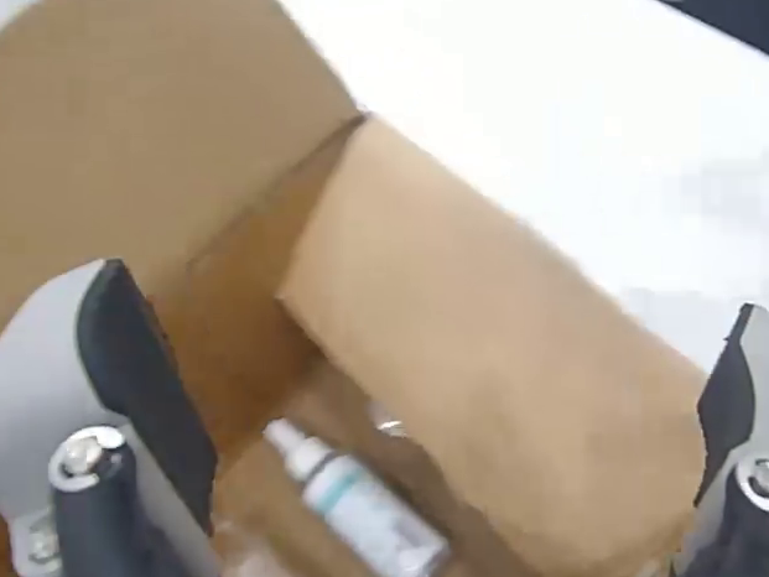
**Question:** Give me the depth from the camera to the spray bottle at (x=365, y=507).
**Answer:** 34.9 cm

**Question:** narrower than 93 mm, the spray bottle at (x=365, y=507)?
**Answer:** yes

